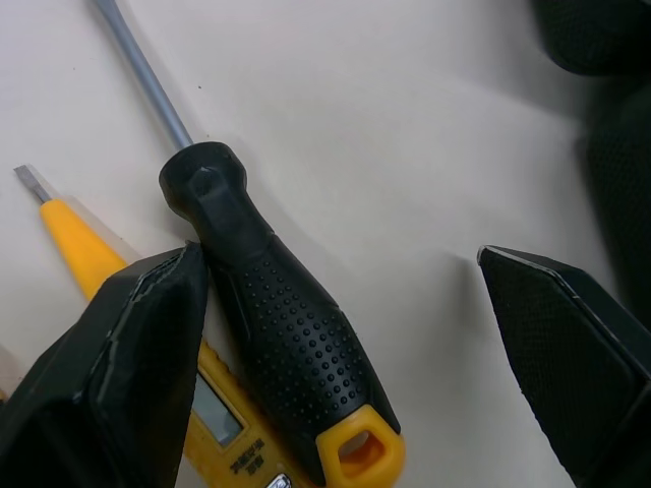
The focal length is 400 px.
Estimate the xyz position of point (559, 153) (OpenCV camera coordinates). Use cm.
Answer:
(6.9, -2.6, 11.5)

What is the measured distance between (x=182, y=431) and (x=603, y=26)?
5.68 inches

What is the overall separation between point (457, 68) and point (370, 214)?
5.5 centimetres

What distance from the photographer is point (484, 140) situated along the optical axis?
0.385 ft

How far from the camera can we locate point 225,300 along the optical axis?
90mm

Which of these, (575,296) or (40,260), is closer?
(575,296)

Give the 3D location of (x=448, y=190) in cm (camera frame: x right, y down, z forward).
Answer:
(3.6, -1.5, 11.5)

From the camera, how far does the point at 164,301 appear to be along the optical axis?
6.8 centimetres

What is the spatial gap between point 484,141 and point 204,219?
0.08m

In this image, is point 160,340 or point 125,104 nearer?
point 160,340

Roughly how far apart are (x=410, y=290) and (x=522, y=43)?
0.281ft

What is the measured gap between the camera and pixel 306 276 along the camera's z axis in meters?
0.09

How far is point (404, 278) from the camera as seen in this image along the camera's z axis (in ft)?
0.36

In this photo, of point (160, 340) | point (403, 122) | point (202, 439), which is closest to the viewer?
point (160, 340)

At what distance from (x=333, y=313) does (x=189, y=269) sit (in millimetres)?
32

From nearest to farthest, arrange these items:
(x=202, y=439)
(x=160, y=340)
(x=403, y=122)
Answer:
(x=160, y=340)
(x=202, y=439)
(x=403, y=122)

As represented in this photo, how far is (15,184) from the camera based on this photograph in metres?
0.10

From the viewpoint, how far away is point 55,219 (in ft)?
0.31

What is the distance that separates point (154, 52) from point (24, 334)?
0.08 m

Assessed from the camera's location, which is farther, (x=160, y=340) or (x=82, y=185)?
(x=82, y=185)

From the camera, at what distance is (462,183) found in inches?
4.54

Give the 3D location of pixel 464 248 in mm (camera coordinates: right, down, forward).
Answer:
(39, 2, 111)

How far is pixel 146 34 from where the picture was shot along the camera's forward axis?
11.1cm
